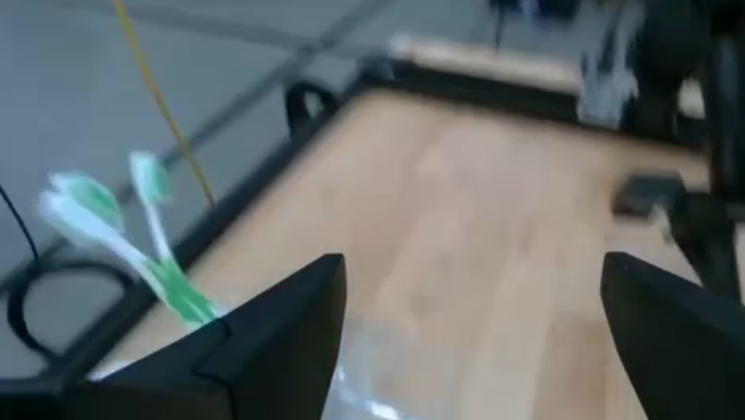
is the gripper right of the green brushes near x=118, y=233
Yes.
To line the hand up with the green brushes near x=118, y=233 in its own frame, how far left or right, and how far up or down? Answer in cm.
left: 17.3, down: 6.4
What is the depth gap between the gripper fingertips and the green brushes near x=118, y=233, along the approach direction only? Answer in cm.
14.9
